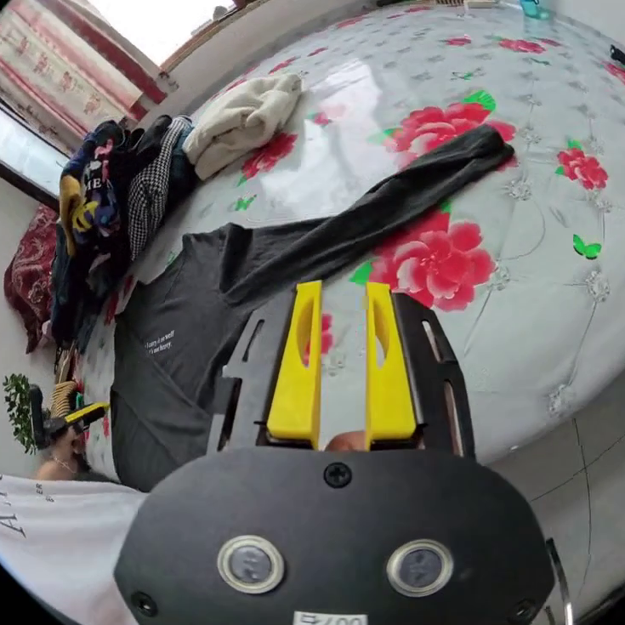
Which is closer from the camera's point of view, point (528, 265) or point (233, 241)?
point (528, 265)

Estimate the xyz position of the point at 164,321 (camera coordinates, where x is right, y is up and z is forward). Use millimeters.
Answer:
(-333, -24, 485)

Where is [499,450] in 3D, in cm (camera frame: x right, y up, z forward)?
(17.6, -13.9, 16.6)

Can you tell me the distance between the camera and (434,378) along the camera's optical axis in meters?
0.07

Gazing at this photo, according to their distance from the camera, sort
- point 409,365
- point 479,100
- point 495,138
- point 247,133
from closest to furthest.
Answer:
point 409,365, point 495,138, point 479,100, point 247,133

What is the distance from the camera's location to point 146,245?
0.72 meters

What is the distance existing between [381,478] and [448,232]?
28.2 centimetres

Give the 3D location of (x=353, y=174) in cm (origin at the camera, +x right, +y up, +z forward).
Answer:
(6.3, 22.1, 34.2)

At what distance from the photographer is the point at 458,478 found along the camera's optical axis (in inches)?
1.66

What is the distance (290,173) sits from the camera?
16.53 inches

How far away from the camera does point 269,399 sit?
7.1 centimetres

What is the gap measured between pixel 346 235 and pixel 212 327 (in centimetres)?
26.6

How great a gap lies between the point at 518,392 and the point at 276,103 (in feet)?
2.31

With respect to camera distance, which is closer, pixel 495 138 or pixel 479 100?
pixel 495 138

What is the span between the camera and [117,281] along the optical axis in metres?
0.78

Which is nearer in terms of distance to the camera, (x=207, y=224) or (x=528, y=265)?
(x=528, y=265)

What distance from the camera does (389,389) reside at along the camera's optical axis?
0.229ft

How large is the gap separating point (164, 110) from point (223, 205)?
1.60m

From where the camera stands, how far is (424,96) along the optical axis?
31.8 centimetres

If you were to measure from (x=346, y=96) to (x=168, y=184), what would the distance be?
1.744 ft

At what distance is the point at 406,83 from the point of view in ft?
1.16

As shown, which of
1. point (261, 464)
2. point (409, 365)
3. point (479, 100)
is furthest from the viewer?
point (479, 100)

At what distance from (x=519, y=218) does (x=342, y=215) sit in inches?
9.02
